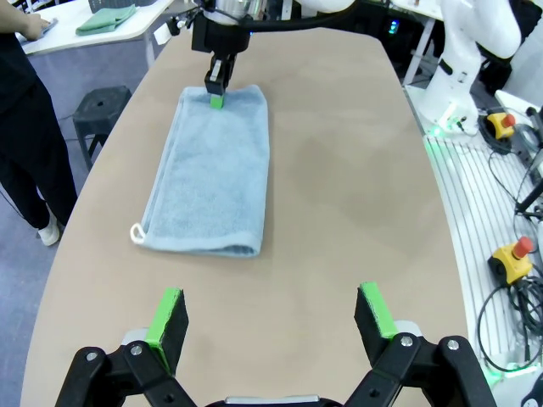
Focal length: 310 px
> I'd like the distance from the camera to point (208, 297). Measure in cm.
36.3 cm
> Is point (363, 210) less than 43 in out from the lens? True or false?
true
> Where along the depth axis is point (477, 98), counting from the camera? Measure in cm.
221.0 cm
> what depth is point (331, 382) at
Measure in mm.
313 mm
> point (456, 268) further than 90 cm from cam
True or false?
false
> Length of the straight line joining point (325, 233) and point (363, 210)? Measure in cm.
7.5 cm
